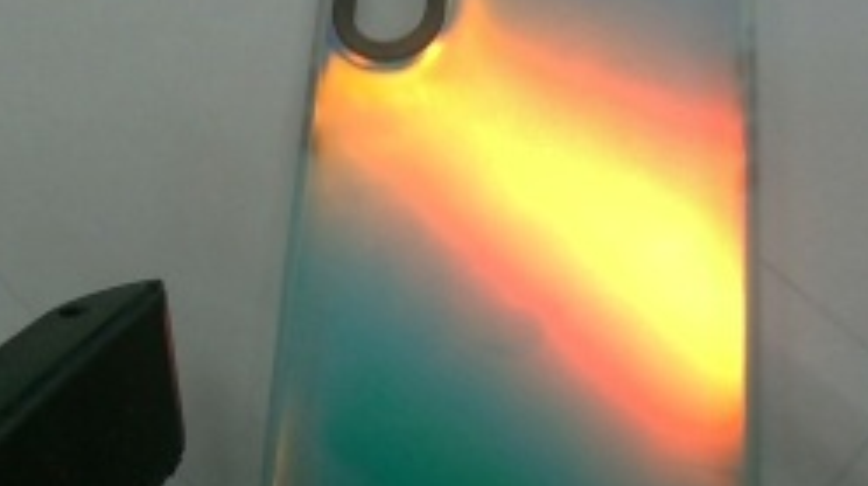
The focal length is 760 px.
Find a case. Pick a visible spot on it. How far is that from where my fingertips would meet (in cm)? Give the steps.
Where the fingertips would meet: pixel (541, 313), depth ≈ 11.2 cm
Case: pixel (530, 305), depth ≈ 12.7 cm
Forward = object depth - fingertip depth = 12.7 - 11.2 = 1.5 cm
Right of the fingertips ≈ -0.1 cm
Down from the fingertips ≈ 0.0 cm
Straight-line distance = √(forward² + right² + down²) = √(1.5² + (-0.1)² + 0.0²) = 1.5 cm
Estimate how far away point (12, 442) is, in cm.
6.1
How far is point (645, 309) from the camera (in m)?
0.125
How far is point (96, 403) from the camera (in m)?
0.073
